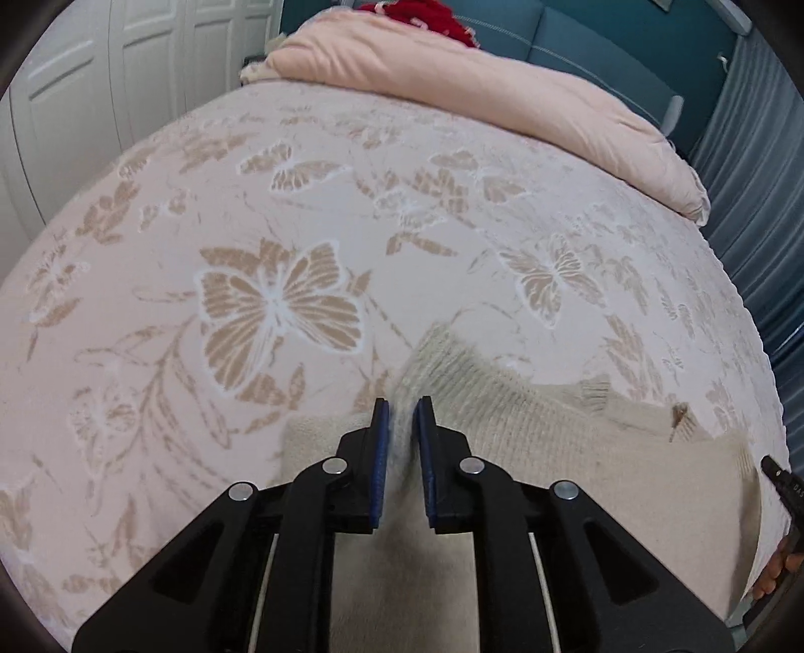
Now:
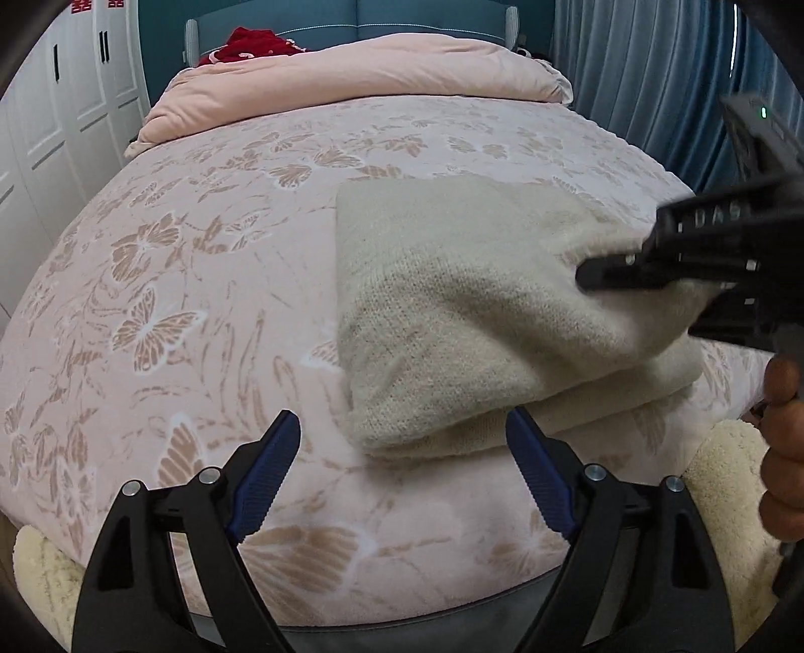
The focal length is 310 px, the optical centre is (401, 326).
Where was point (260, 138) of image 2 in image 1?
[450, 152]
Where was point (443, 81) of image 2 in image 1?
[619, 161]
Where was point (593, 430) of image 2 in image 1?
out of view
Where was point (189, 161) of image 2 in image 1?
[343, 135]
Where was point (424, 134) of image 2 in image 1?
[636, 263]
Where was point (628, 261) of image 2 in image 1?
moved
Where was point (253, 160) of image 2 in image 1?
[460, 201]
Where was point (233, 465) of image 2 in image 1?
on the gripper
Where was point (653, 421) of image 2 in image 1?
out of view
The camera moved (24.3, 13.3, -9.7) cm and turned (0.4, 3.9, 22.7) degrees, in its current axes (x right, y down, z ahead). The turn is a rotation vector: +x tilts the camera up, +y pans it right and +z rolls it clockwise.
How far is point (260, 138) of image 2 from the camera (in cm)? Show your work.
Match in image 1: (450, 152)
Lens distortion: too large to triangulate
Depth by eye ~ 52.9 cm
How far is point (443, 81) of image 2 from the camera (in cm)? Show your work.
Match in image 1: (619, 161)
Lens distortion: too large to triangulate
Depth by eye ~ 83.8 cm
